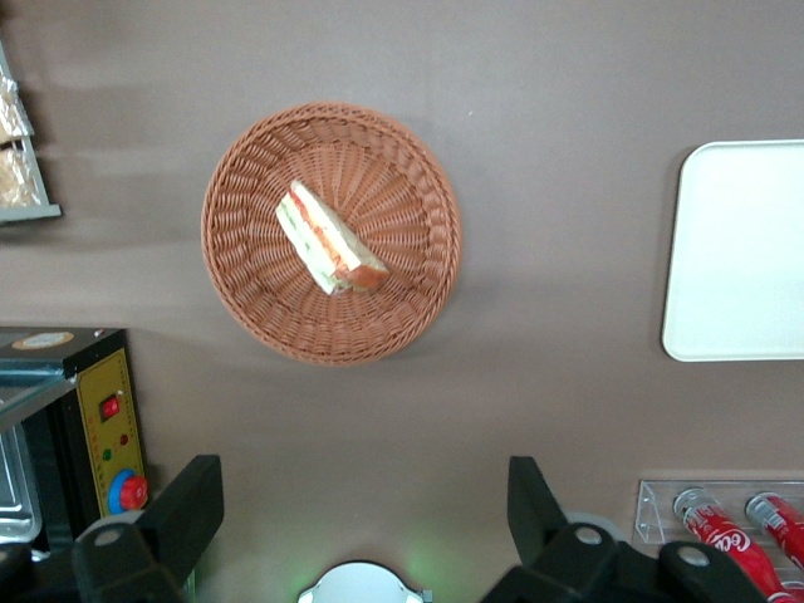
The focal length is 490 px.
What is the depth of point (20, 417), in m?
0.478
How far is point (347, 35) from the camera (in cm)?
54.0
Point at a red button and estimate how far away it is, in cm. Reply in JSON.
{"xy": [111, 407], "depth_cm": 60.7}
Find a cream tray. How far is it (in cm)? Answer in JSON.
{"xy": [741, 250], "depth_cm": 58.4}
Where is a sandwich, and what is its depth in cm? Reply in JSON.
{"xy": [329, 239], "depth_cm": 49.8}
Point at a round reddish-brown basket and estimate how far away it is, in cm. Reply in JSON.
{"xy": [407, 302], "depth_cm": 59.2}
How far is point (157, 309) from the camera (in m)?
0.630
